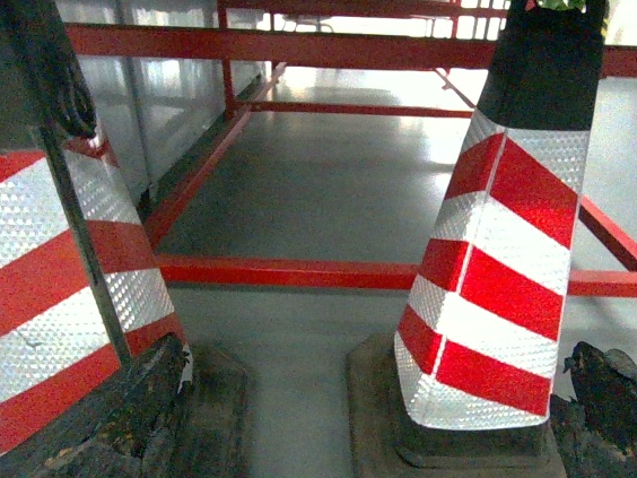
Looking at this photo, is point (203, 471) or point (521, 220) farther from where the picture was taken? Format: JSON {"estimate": "point (203, 471)"}
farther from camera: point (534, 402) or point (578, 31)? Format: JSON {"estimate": "point (534, 402)"}
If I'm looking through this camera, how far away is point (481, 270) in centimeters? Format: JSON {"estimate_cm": 52.5}
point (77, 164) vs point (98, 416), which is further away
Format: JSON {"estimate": "point (77, 164)"}
